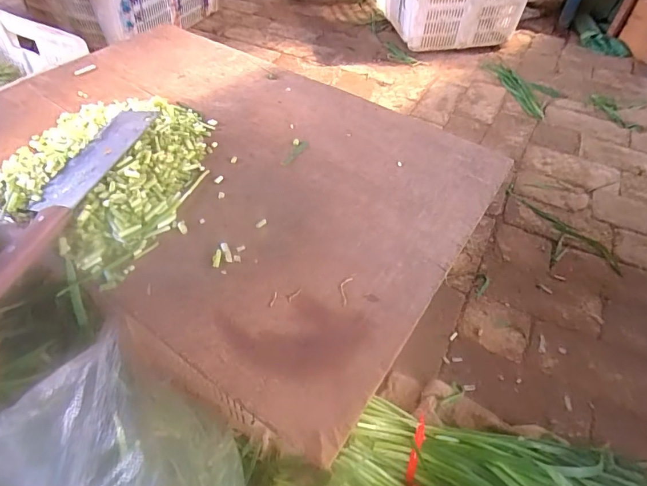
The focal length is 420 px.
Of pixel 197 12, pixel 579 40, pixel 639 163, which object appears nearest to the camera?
pixel 639 163

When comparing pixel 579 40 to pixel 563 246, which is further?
pixel 579 40

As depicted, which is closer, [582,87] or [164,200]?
[164,200]

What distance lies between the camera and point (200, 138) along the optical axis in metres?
0.547

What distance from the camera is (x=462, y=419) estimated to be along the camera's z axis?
2.329ft

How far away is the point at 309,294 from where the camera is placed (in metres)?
0.412

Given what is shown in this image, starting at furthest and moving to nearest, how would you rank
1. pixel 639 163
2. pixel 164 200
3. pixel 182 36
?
pixel 639 163
pixel 182 36
pixel 164 200

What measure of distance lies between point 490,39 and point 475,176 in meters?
1.212

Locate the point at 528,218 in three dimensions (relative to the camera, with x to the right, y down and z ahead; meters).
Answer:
(0.478, -0.060, 0.998)

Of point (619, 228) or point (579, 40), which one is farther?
point (579, 40)

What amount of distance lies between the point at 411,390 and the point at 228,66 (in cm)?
62.8

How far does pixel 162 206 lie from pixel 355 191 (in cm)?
22.6

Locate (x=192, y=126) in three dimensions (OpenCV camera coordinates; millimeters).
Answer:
(-180, -160, 561)

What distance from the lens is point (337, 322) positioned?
1.290 ft

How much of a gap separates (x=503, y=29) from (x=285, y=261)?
1.425m

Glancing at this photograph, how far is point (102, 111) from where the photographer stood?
1.895ft

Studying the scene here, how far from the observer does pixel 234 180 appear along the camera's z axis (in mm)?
507

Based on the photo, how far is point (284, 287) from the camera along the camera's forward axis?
1.359 feet

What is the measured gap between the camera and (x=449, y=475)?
1.876 feet

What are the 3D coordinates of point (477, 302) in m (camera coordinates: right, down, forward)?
(0.306, 0.116, 0.852)

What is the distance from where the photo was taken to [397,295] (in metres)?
0.418

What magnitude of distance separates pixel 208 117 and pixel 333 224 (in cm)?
26.2

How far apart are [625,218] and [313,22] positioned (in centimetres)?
131.2
